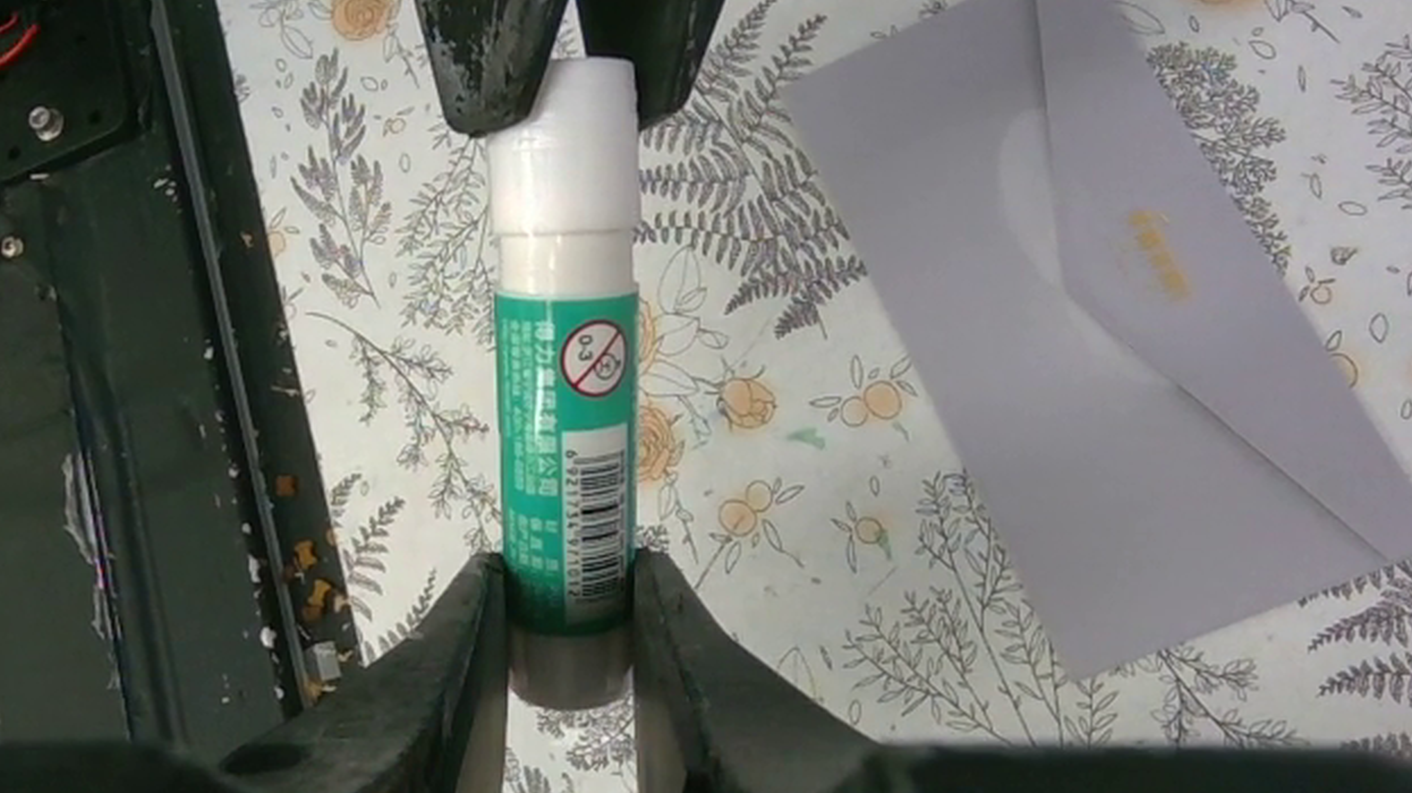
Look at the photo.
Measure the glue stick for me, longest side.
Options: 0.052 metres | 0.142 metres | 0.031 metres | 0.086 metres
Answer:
0.086 metres
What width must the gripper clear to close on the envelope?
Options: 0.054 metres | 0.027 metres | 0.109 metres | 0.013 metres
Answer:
0.109 metres
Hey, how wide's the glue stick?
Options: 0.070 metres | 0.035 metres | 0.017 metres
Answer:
0.017 metres
